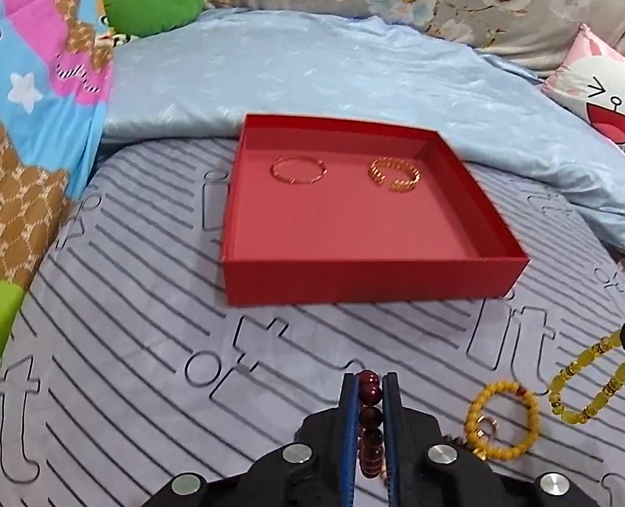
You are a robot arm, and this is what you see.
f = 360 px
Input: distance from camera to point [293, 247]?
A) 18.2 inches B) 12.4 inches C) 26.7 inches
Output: B
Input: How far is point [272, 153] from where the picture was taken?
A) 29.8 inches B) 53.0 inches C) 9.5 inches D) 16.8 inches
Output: D
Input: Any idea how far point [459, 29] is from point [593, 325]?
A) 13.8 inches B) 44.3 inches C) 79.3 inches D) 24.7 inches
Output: B
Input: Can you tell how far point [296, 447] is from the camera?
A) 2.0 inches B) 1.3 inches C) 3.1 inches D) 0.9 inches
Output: C
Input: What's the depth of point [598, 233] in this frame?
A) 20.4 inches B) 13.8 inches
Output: A
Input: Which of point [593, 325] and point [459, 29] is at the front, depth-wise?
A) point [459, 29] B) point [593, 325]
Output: B
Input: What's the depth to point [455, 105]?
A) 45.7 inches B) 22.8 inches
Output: B
